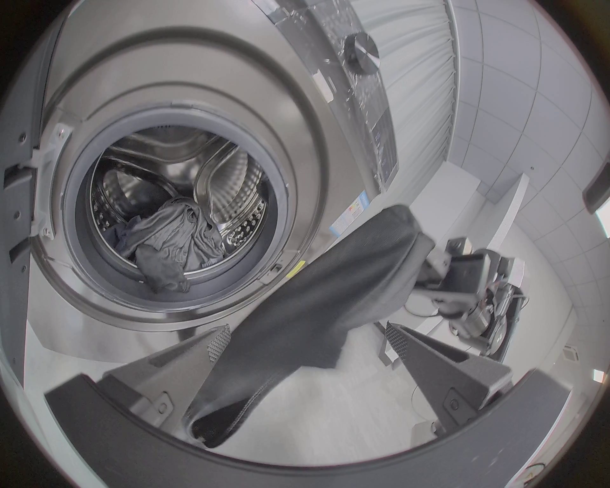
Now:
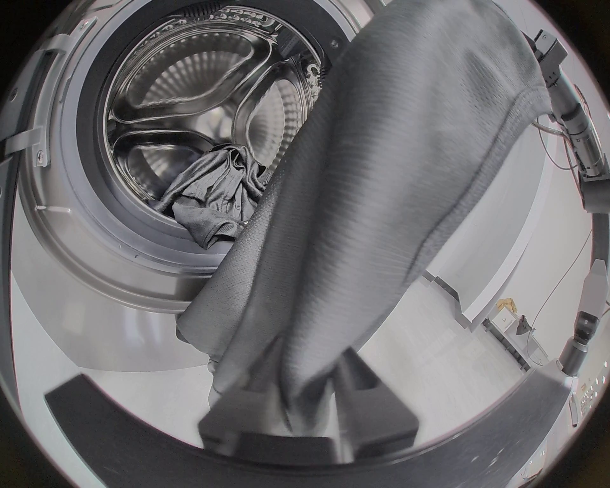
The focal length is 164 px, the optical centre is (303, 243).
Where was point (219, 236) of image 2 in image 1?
[165, 286]
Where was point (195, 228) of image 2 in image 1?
[150, 280]
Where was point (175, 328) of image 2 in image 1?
[127, 337]
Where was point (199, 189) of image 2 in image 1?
[156, 242]
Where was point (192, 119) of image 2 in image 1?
[161, 165]
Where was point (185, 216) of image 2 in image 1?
[144, 268]
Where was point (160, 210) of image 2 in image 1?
[126, 256]
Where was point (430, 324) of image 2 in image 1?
[351, 360]
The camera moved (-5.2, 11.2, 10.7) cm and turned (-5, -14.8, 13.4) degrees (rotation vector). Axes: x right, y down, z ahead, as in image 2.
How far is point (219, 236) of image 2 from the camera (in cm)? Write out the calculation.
Same point in image 1: (165, 286)
Lens distortion: too large to triangulate
Estimated depth ≈ 19.2 cm
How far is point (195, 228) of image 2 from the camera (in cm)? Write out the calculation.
Same point in image 1: (150, 280)
Lens distortion: too large to triangulate
Estimated depth ≈ 17.6 cm
